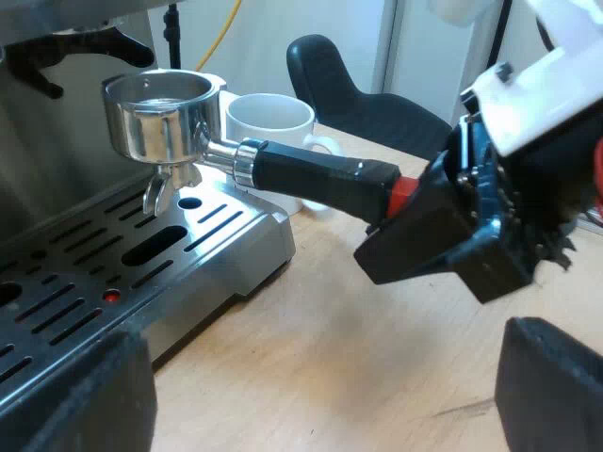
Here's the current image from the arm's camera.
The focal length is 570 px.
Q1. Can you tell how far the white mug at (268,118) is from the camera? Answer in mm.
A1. approx. 560 millimetres

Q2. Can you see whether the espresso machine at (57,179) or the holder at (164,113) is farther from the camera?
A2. the espresso machine

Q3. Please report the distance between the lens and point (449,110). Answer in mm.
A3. approx. 1357 millimetres

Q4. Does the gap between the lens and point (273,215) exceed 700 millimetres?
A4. no

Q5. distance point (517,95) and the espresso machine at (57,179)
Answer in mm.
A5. approx. 322 millimetres

